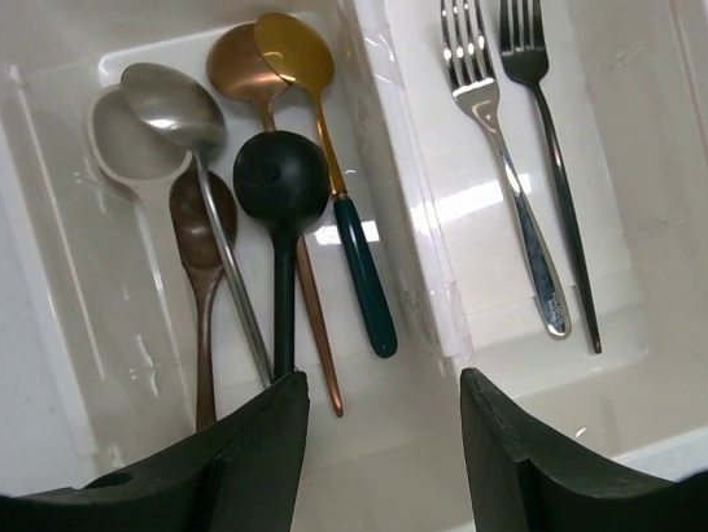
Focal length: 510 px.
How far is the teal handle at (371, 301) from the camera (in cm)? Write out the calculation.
Actual size ≈ 8.5 cm
Edges: (340, 199), (389, 357)
Size in the image = √((389 - 340)² + (357 - 199)²) = 165 px
Distance from the camera = focal length · actual size / size in the image = 510 · 8.5 / 165 = 26.3 cm
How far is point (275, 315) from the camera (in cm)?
25.9
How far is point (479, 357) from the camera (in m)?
0.287
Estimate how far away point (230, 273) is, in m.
0.255
